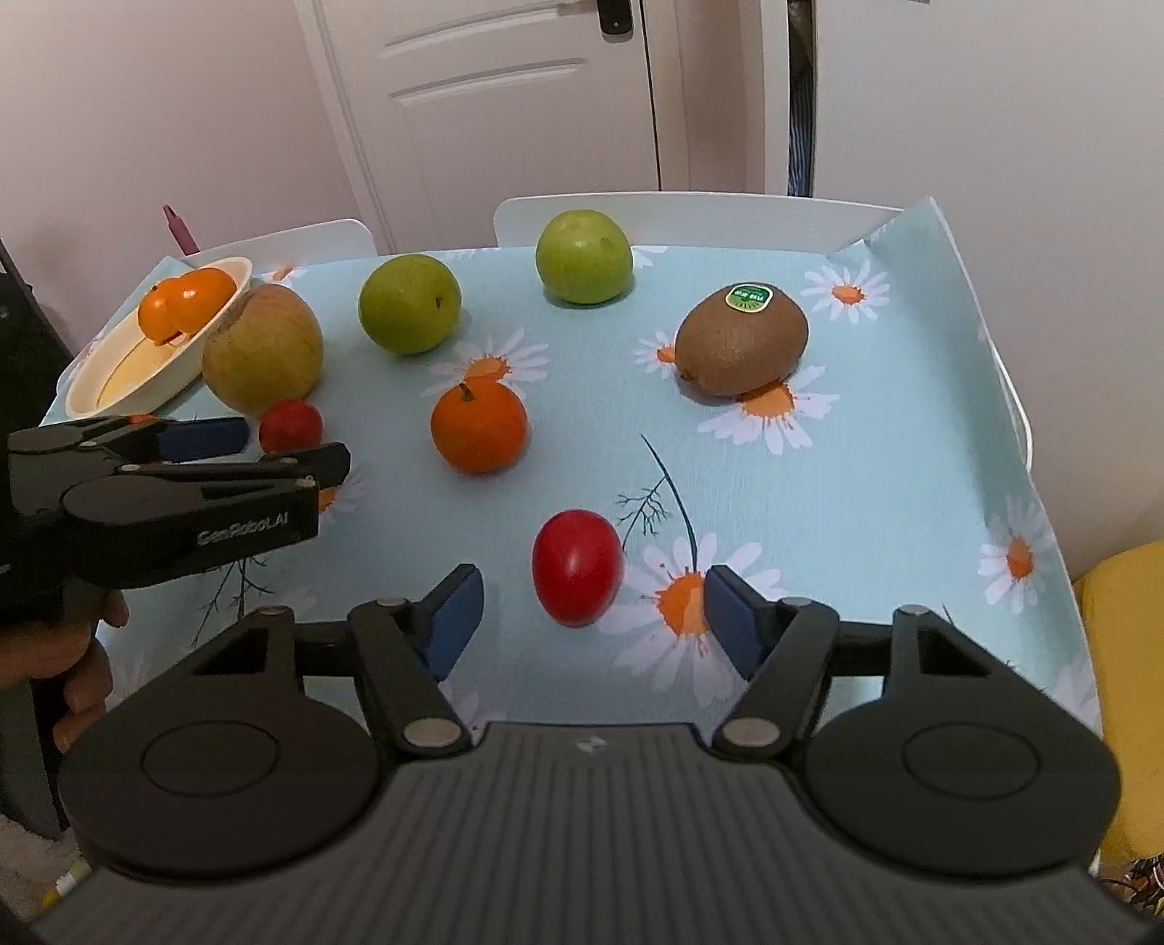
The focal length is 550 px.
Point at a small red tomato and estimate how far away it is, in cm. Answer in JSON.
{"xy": [575, 546], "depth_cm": 15.9}
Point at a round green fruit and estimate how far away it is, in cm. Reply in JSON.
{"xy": [409, 303], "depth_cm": 25.4}
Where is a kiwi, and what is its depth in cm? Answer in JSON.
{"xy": [746, 336], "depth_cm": 21.0}
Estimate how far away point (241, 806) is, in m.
0.037
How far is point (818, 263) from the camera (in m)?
0.293
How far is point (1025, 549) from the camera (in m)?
0.141
